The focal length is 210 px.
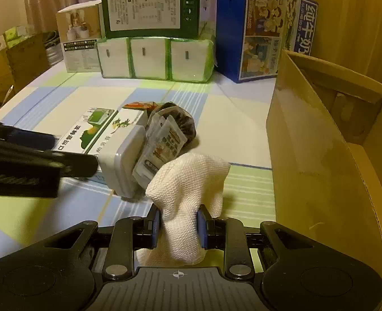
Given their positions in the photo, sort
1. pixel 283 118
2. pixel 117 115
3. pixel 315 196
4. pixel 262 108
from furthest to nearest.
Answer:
pixel 262 108
pixel 117 115
pixel 283 118
pixel 315 196

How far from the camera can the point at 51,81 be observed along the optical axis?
1.481ft

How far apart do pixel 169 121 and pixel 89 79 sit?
1.075 ft

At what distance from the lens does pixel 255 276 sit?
57 mm

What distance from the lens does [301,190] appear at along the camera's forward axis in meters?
0.151

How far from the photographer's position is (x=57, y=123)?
324mm

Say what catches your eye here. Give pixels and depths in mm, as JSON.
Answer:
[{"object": "checked tablecloth", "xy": [45, 98], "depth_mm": 387}, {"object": "white cloth", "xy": [189, 180], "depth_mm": 136}, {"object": "open cardboard box", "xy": [316, 144], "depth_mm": 134}]

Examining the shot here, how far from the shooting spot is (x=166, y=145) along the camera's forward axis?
23.8cm

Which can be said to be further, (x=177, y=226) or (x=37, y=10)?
(x=37, y=10)

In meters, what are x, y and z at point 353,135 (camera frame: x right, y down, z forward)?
(0.293, -0.036, 0.295)

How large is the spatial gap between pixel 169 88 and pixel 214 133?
0.160 m

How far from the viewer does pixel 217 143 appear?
0.973 feet

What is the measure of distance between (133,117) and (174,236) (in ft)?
0.671

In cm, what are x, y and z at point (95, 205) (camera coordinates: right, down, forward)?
(-10.6, 5.6, 21.4)

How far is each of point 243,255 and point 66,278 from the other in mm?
58

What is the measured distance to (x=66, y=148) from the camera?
0.774 feet

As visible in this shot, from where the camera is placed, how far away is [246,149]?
0.949 ft

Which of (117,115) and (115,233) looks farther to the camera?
(117,115)
